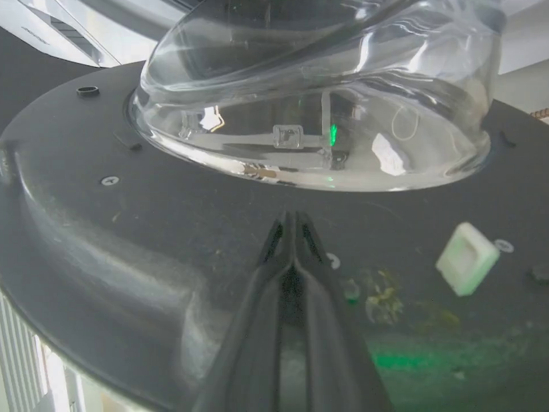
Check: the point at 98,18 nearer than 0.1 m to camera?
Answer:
Nope
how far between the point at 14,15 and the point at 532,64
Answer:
0.790 m
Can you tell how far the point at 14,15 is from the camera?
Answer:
0.312 m
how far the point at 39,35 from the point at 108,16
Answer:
0.127 m
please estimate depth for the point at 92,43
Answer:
0.386 m
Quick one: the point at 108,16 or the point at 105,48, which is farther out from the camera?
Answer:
The point at 105,48
